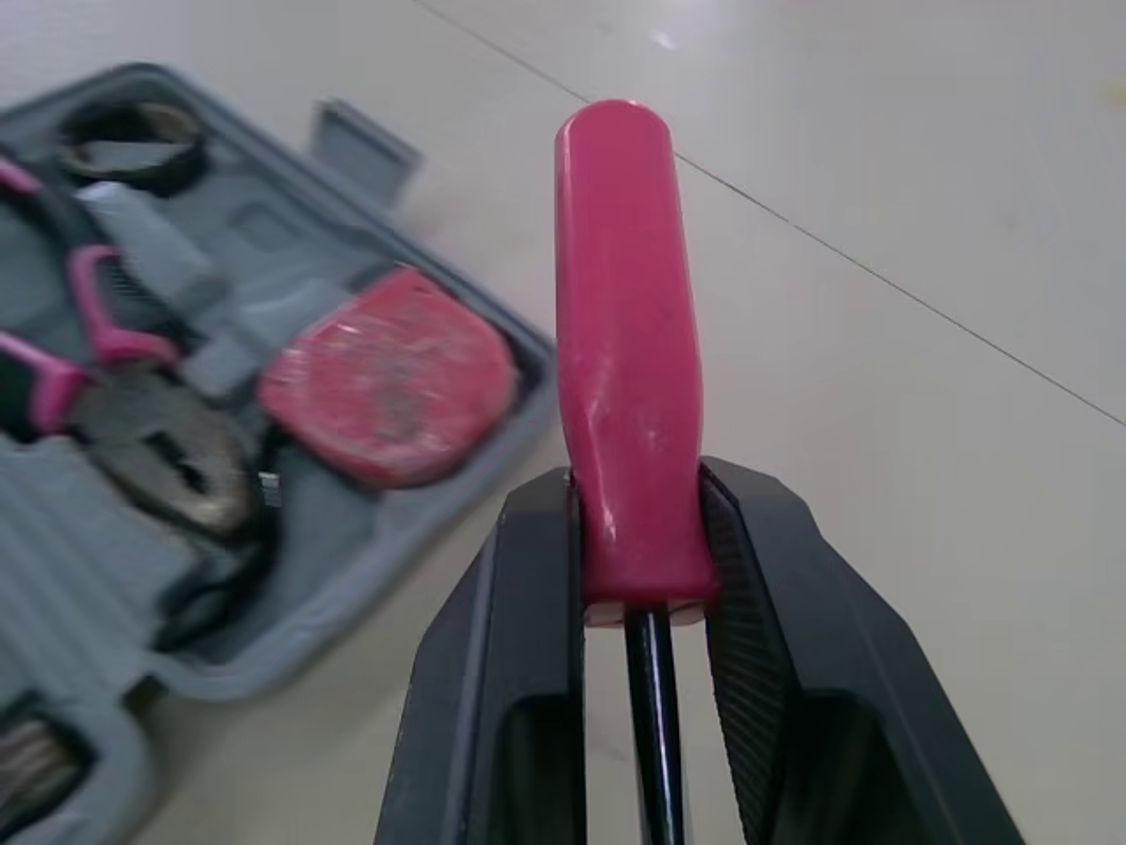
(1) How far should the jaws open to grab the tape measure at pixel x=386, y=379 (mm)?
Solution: 55 millimeters
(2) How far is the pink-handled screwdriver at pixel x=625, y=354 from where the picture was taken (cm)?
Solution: 9.7 centimeters
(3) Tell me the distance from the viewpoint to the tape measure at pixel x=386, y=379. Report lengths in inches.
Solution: 6.8 inches
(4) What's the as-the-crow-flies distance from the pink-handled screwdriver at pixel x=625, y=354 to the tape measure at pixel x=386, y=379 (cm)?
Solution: 9.3 centimeters
